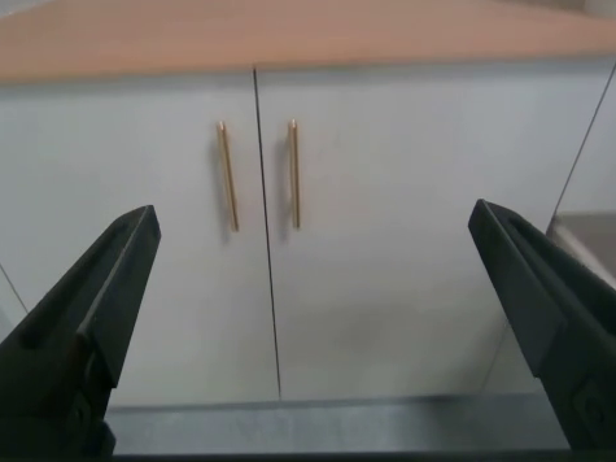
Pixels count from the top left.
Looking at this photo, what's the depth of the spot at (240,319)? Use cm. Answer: 68.4 cm.
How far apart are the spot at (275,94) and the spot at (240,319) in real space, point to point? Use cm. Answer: 37.4 cm.
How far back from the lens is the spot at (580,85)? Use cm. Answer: 48.3 cm.
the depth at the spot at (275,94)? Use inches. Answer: 18.1 in.
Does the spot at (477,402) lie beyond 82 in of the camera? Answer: No.
